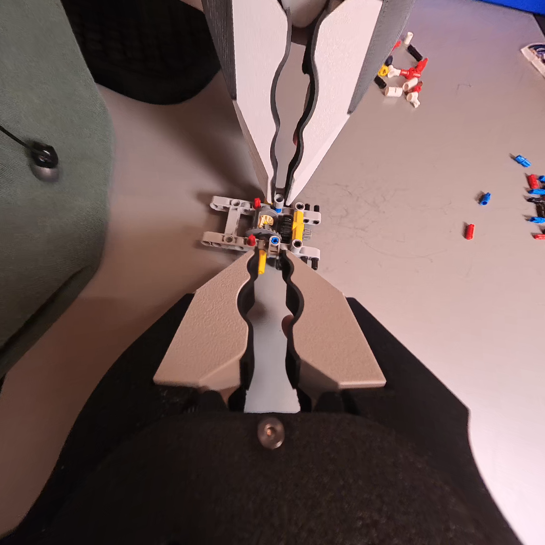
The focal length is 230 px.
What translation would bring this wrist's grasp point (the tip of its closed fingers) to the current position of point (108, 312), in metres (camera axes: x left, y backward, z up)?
(0.114, -0.006, -0.042)

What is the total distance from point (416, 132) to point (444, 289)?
0.170 meters

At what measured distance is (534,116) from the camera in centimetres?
26.9

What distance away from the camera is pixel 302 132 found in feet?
0.422

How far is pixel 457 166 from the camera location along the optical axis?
0.233 m

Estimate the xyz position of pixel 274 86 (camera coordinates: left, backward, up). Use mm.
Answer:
(-1, -119, 97)

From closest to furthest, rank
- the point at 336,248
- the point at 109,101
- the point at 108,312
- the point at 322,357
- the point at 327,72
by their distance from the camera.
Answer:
the point at 322,357 < the point at 327,72 < the point at 108,312 < the point at 336,248 < the point at 109,101

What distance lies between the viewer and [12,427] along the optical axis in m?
0.134

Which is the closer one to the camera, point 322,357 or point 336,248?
point 322,357

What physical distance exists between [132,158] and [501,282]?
336mm

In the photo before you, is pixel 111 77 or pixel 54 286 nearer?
pixel 54 286

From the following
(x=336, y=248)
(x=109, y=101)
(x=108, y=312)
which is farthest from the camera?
(x=109, y=101)

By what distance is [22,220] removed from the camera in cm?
12.6

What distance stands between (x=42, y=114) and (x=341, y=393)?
21.9 centimetres

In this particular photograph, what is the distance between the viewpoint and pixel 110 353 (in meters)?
0.151

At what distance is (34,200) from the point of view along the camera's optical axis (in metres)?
0.134

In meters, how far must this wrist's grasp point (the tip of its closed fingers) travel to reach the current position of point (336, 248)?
0.067

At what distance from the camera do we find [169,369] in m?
0.066

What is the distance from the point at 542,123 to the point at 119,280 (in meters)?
0.472

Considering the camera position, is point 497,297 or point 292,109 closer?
point 497,297

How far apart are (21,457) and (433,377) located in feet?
0.702

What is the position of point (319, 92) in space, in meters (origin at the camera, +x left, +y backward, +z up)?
(-0.024, -0.117, 0.092)

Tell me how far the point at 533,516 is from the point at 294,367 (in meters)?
0.219

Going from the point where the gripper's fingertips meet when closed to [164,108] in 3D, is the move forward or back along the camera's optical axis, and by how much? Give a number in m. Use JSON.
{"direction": "forward", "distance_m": 0.064}

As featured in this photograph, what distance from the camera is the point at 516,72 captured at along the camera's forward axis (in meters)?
0.292

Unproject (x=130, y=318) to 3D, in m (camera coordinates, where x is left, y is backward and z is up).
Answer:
(0.099, -0.159, -0.032)

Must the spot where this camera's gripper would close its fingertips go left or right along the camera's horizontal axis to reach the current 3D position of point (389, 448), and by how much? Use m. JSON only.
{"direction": "right", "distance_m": 0.024}
